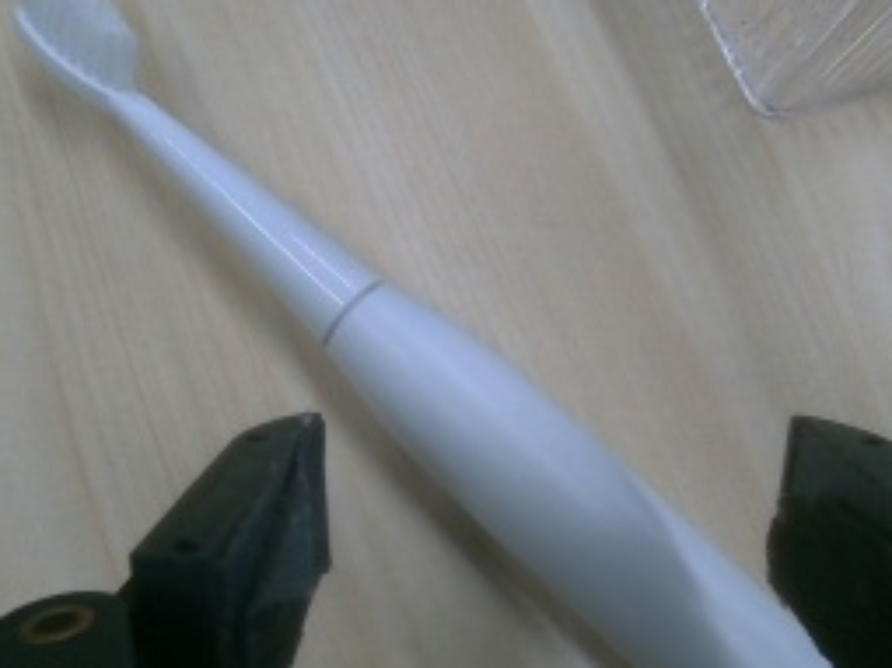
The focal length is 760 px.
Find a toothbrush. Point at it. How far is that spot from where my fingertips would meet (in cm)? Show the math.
Where the fingertips would meet: pixel (541, 456), depth: about 11.2 cm
Toothbrush: pixel (627, 564), depth: about 12.6 cm
Ahead = object depth - fingertip depth = 12.6 - 11.2 = 1.4 cm
Right of the fingertips: about 1.5 cm
Down from the fingertips: about 1.9 cm
Distance = sqrt(ahead^2 + right^2 + down^2) = sqrt(1.4^2 + 1.5^2 + 1.9^2) = 2.8 cm
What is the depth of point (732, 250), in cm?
16.9
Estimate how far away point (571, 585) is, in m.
0.13
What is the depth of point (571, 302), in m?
0.16
